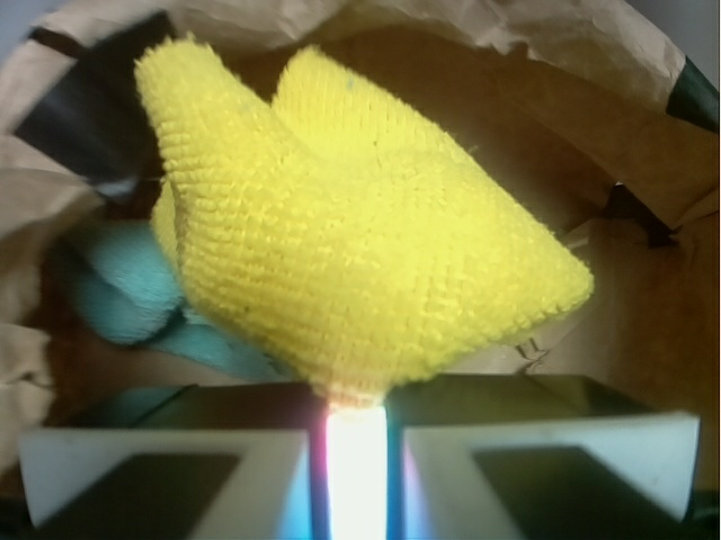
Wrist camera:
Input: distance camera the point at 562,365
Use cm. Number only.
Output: 17.5
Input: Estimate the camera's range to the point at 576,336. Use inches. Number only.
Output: 6.9
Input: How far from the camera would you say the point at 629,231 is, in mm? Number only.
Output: 164
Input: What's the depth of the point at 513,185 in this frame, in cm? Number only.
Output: 16.8
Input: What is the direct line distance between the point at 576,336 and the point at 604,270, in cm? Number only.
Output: 3.4
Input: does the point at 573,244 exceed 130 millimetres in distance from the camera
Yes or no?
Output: Yes
